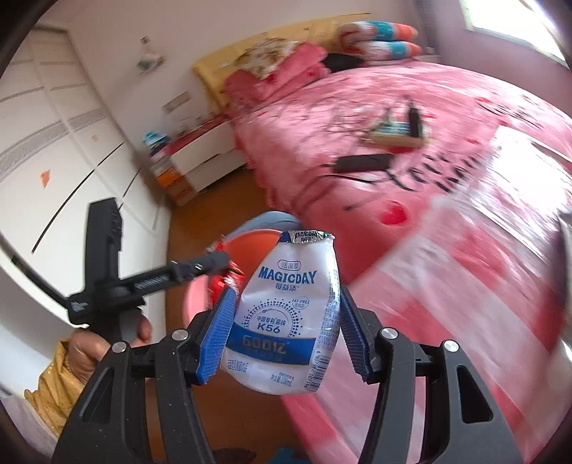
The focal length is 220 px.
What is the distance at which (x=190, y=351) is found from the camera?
6.8cm

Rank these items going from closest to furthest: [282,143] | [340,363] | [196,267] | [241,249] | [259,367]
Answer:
[259,367], [340,363], [196,267], [241,249], [282,143]

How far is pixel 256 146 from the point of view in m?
0.910

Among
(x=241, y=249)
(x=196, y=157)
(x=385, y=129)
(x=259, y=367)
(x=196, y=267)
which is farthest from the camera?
(x=196, y=157)

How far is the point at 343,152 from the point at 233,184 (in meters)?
1.275

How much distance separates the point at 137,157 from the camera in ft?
5.207

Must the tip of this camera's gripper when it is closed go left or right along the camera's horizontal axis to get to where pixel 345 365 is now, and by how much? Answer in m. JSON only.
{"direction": "right", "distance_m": 0.042}

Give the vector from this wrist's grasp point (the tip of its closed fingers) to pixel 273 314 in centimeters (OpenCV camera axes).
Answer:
(-0.8, 0.1, -2.9)

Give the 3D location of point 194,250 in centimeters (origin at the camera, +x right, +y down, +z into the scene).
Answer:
(-59.5, 8.6, 131.5)

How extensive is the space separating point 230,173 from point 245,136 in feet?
2.410

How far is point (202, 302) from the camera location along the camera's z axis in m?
0.357

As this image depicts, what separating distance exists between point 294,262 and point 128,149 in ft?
6.907

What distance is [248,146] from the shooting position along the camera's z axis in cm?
105.9

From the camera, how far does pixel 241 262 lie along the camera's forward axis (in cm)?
40.7

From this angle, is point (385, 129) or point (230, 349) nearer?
point (230, 349)

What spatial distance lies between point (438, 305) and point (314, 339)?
12.0cm

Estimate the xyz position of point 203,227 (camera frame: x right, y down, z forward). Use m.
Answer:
(-0.574, -0.059, 1.430)

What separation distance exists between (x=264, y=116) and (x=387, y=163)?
2.759ft

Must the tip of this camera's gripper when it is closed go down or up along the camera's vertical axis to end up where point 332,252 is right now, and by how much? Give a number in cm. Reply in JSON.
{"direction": "up", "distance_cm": 2.8}

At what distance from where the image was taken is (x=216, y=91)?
1.423m

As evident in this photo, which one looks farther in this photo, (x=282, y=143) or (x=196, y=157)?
(x=196, y=157)

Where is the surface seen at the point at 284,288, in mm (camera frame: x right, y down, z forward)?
(-2, 26, 108)

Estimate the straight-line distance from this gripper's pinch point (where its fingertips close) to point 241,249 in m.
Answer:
0.278

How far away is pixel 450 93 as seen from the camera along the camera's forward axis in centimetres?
58.1

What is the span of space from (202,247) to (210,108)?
1232 millimetres

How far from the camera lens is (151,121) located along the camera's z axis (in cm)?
146.6

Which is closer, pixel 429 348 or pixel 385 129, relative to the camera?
pixel 429 348
